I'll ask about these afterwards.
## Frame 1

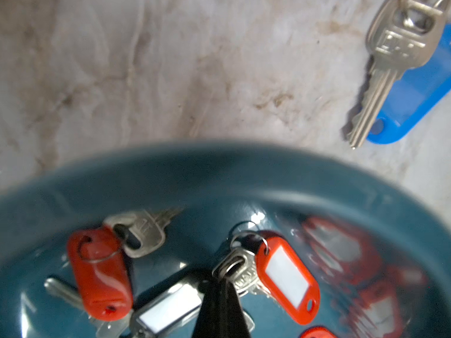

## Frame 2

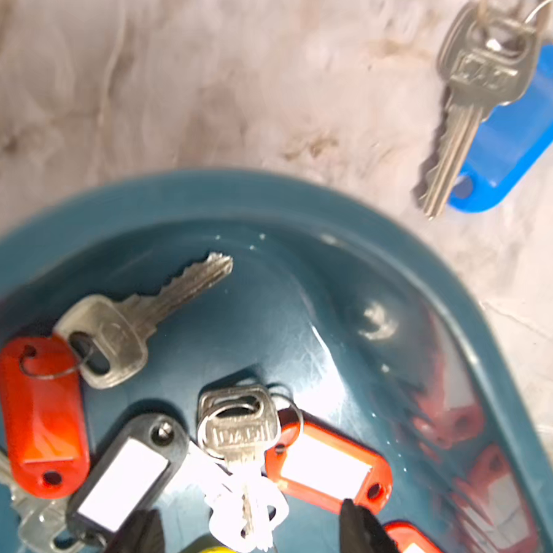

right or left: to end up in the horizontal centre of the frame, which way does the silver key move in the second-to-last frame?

left

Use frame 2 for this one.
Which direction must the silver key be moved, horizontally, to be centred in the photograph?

right

